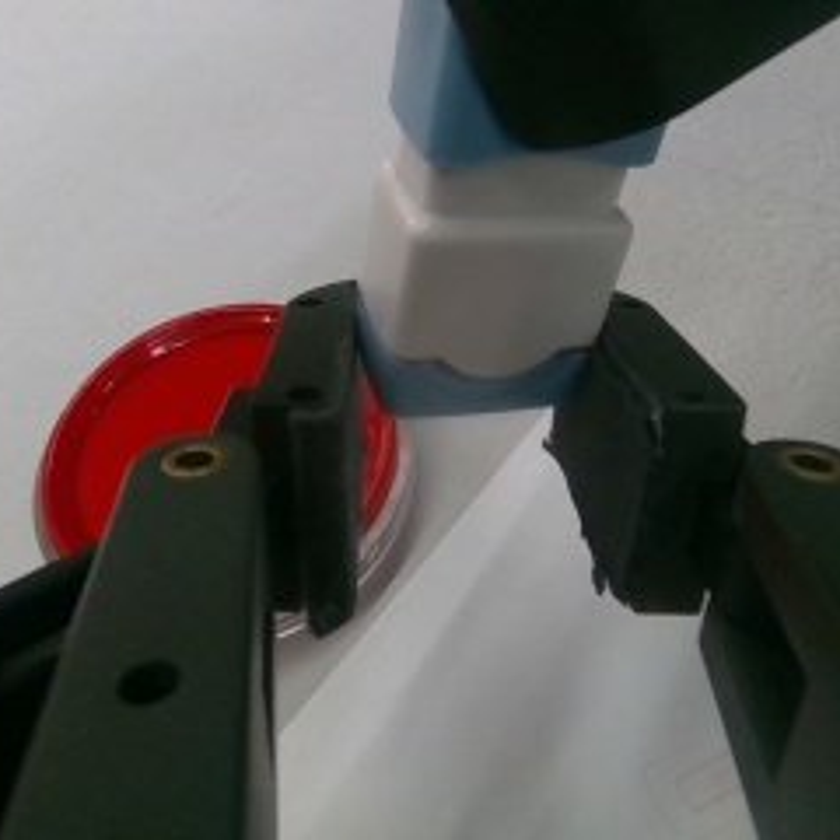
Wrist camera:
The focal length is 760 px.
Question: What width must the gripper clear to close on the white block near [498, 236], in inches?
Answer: 1.2 inches

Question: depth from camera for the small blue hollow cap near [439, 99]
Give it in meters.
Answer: 0.076 meters

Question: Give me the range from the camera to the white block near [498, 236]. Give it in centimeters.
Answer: 8.6 centimeters

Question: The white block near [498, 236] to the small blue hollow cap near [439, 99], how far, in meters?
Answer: 0.017 meters

